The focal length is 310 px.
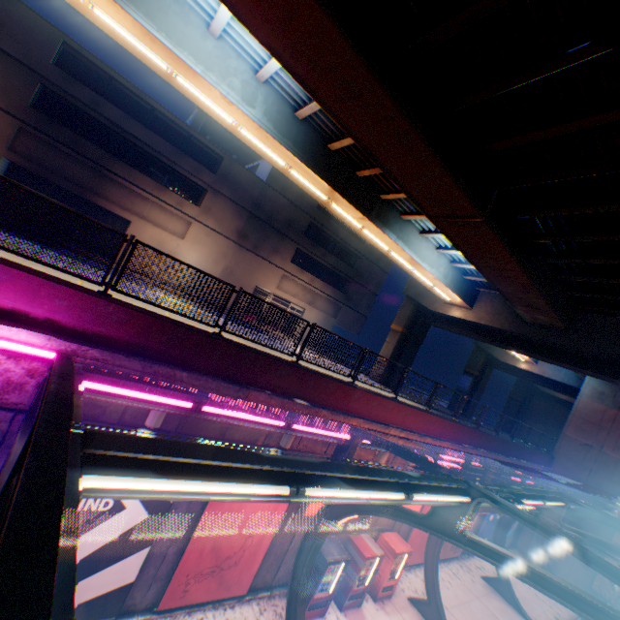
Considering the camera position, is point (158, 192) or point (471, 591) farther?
point (158, 192)

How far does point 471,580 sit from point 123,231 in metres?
31.9

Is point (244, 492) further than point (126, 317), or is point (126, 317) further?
point (126, 317)

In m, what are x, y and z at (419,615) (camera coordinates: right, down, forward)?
(4.24, 11.79, 11.95)

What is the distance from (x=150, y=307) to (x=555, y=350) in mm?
21334

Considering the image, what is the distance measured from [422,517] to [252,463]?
17.9ft

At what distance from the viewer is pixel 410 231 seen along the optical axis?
16250mm

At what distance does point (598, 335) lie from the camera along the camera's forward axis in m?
15.6

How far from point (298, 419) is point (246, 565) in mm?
5196

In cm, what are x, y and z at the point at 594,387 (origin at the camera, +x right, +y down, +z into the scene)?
(2081, 571, 2269)

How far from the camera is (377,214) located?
14.8 meters

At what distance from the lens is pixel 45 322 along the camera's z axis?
5.39 metres

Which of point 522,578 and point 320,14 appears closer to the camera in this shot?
point 522,578

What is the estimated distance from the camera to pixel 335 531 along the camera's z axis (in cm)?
1091

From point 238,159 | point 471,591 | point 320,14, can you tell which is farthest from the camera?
point 238,159

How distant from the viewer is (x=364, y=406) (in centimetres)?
1038

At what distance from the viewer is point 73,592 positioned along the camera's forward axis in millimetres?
1235

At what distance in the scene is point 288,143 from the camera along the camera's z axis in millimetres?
11734

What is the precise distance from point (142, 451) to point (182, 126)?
2701 centimetres

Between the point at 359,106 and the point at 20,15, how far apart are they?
23892 mm

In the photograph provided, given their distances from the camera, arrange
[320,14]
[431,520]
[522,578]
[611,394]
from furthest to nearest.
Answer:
1. [611,394]
2. [431,520]
3. [320,14]
4. [522,578]

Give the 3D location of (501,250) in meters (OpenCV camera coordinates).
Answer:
(7.14, -2.22, 11.56)

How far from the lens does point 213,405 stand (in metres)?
6.36
